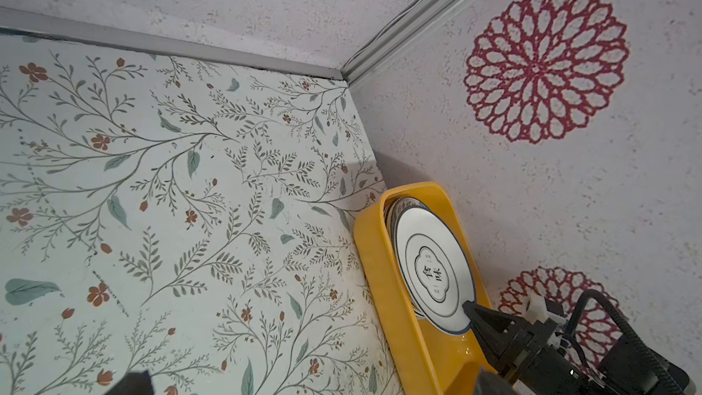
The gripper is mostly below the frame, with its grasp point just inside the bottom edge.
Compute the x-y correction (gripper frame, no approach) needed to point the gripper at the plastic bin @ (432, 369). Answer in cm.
right by 15.8, down by 29.0

